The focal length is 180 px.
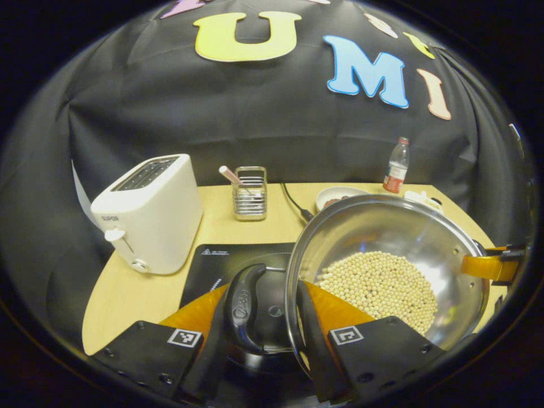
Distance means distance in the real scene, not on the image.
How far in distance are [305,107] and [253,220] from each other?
40.2 cm

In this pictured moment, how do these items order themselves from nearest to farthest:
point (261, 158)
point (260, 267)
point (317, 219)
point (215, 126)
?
point (260, 267) < point (317, 219) < point (215, 126) < point (261, 158)

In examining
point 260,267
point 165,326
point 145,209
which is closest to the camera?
point 165,326

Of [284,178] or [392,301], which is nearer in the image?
[392,301]

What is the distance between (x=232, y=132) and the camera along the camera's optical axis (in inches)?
18.76

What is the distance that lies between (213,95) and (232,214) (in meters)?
0.382

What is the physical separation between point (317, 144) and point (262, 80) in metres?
0.282

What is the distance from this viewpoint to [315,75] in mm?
404

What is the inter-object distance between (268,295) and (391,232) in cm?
19.5

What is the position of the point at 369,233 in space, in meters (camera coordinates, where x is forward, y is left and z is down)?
(0.217, -0.133, 0.044)

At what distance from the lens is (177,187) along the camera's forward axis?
11.33 inches

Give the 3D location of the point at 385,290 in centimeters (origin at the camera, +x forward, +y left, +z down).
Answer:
(16.0, -13.6, 11.5)

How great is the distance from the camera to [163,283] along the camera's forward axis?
25.0 cm

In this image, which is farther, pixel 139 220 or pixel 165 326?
pixel 139 220

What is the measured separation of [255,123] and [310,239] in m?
0.441

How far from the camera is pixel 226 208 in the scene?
0.472m

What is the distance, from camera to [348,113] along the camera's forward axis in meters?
0.483

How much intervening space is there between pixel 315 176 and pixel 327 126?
0.199 meters

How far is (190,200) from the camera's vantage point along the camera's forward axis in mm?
350

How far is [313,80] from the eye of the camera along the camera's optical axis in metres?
0.416

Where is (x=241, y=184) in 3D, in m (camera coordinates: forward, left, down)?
(0.383, 0.065, -0.048)

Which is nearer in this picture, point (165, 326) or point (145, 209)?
point (165, 326)

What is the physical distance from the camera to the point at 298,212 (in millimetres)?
460
